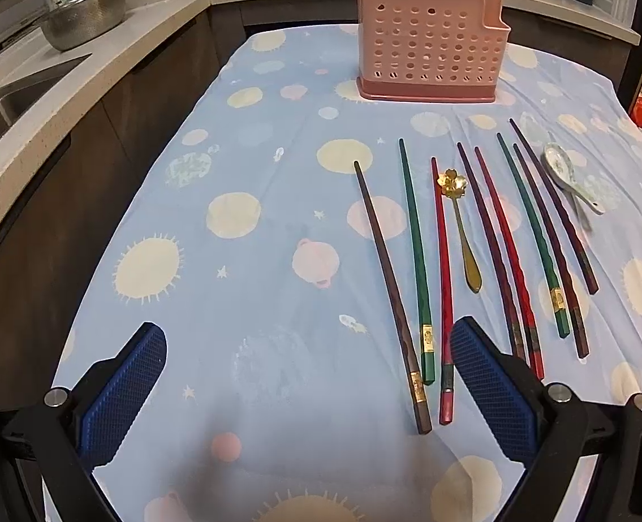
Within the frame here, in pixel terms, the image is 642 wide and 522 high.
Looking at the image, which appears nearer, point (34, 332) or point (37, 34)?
point (34, 332)

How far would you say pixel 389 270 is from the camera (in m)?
0.251

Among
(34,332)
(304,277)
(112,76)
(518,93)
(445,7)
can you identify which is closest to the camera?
(304,277)

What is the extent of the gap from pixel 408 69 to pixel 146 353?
15.25 inches

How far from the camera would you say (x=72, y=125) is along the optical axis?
37.6cm

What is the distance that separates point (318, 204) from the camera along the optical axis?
0.291 meters

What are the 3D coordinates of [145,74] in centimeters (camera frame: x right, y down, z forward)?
(-34.0, -35.4, 54.0)

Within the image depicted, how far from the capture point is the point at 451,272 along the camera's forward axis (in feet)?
0.809

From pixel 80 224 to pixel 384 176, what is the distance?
44.8cm

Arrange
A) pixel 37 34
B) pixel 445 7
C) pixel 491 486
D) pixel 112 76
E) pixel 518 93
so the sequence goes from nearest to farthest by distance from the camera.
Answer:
pixel 491 486 → pixel 445 7 → pixel 518 93 → pixel 112 76 → pixel 37 34

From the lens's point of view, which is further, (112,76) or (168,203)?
(112,76)

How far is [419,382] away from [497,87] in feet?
1.374

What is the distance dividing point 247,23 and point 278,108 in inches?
24.31

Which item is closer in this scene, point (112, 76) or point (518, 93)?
point (518, 93)

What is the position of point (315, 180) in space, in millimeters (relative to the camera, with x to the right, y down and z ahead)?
(-4, -72, 307)

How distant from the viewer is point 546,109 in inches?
14.55

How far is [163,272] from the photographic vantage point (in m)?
0.260

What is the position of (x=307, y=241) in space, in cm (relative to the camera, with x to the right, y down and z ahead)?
(-1.0, -1.5, 27.0)

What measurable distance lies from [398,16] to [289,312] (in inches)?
12.35

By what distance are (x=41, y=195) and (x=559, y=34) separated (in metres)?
1.231

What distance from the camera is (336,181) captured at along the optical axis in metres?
0.304

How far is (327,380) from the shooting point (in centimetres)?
20.8

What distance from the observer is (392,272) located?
0.250m
